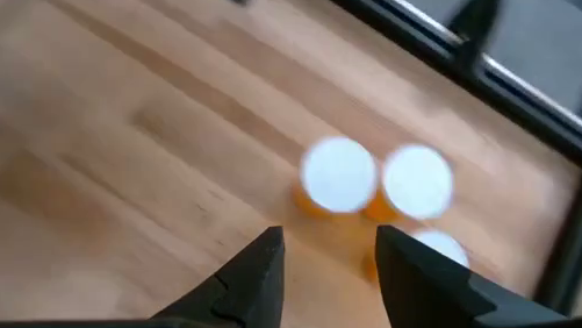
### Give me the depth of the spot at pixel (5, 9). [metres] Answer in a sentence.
The spot at pixel (5, 9) has a depth from the camera of 0.289 metres.

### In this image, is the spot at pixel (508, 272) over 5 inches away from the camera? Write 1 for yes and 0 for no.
1

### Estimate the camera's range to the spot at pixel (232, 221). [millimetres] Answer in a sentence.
Along the camera's viewing axis, the spot at pixel (232, 221) is 274 millimetres out.

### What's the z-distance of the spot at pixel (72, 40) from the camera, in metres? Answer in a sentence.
The distance between the lens and the spot at pixel (72, 40) is 0.290 metres.

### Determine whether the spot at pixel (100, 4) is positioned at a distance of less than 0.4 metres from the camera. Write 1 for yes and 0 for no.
1

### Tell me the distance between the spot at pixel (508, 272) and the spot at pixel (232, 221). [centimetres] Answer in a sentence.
Taking depth into account, the spot at pixel (508, 272) and the spot at pixel (232, 221) are 22.2 centimetres apart.

